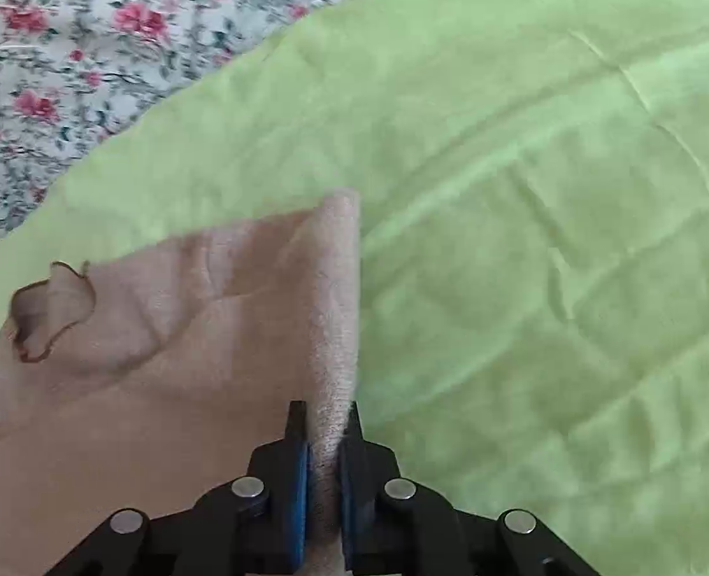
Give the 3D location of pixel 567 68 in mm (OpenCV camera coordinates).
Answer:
(122, -124, 170)

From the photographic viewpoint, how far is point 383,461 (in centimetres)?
8.9

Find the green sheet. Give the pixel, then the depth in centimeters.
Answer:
(579,210), 13.6 centimeters

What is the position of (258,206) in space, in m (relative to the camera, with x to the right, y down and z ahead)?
(-0.055, -0.048, 0.218)

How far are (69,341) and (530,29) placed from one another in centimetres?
37.4

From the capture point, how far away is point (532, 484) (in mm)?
97

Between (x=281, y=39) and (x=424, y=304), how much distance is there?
236 millimetres

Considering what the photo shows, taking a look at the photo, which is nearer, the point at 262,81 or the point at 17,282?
the point at 262,81

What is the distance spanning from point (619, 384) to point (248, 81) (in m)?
0.29

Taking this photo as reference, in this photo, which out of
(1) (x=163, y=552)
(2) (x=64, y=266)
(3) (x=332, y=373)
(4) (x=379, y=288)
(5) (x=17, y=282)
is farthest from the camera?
(5) (x=17, y=282)

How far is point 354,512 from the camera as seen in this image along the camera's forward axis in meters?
0.07

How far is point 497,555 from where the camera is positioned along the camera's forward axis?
6.1cm

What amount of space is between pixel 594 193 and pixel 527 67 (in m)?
0.10

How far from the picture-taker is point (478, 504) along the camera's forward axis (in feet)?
0.33

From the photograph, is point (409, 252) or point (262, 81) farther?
point (262, 81)

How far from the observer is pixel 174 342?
18.3 cm

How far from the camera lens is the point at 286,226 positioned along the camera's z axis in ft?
0.63

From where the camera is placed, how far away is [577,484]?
0.09 m
